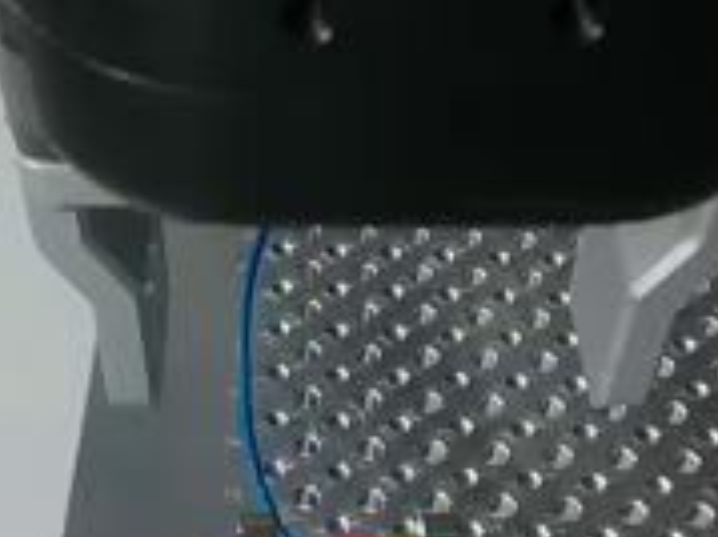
Does the camera see the spot at [431, 294] at a greater distance than the spot at [350, 522]?
Options: No | Yes
Answer: Yes
Depth estimate for the spot at [495, 506], please.
Options: 86.1 centimeters | 130.2 centimeters | 37.6 centimeters | 56.9 centimeters
Answer: 37.6 centimeters
At what distance from the camera does the spot at [334, 242] appear?
Options: 71.6 centimeters | 28.4 centimeters | 17.9 centimeters | 45.1 centimeters
Answer: 45.1 centimeters
How far is the spot at [182, 302] from where the picture was taken?
Options: 119.2 centimeters | 42.6 centimeters | 71.2 centimeters
Answer: 42.6 centimeters
How far into the scene is the spot at [711, 370], counting from the camera?
Options: 42.5 centimeters | 22.3 centimeters
Answer: 42.5 centimeters
Give the depth of the spot at [375, 334] relative to the camera.
Options: 42.0 centimeters | 70.2 centimeters
Answer: 42.0 centimeters
